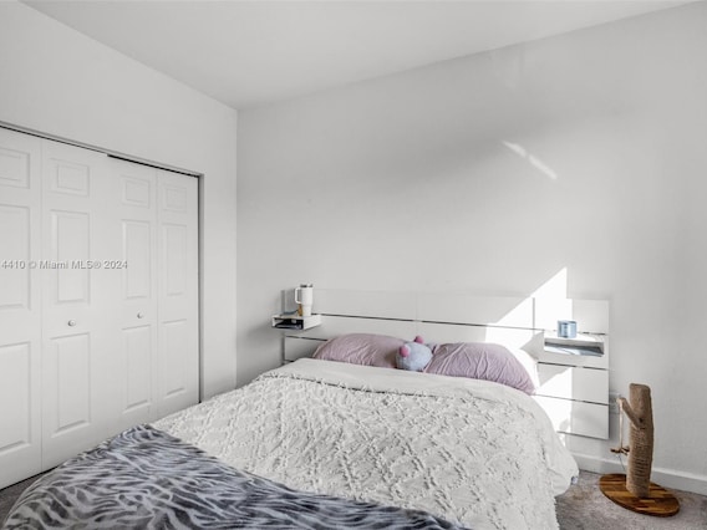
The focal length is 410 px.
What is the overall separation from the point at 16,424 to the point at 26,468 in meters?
0.28

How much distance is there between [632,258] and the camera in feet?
7.89

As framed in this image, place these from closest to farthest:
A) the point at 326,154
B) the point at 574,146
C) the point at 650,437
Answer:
the point at 650,437, the point at 574,146, the point at 326,154

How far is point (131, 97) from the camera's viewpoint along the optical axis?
2961 millimetres

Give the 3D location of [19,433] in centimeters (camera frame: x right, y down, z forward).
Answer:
(-190, 96, 242)

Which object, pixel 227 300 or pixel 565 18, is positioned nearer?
pixel 565 18

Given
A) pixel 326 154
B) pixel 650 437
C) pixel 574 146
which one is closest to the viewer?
pixel 650 437

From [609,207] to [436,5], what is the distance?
1565 millimetres

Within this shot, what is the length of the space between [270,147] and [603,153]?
258cm

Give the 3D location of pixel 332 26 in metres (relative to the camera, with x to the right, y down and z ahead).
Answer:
(-0.12, -1.47, 2.56)

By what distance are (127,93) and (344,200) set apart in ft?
5.54

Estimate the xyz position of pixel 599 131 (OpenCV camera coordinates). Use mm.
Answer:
(1505, -818, 2492)

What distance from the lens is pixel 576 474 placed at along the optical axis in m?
2.14

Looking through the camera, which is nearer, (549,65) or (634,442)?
(634,442)

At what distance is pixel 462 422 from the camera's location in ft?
5.78

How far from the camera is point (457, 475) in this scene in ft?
4.41

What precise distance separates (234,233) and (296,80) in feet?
4.77

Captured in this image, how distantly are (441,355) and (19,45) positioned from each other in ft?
9.83

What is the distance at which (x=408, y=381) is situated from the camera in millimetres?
2314

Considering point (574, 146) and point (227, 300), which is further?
point (227, 300)

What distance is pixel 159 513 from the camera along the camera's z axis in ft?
3.76

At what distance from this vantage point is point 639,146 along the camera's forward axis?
2395mm

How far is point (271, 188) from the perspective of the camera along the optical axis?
12.1 ft
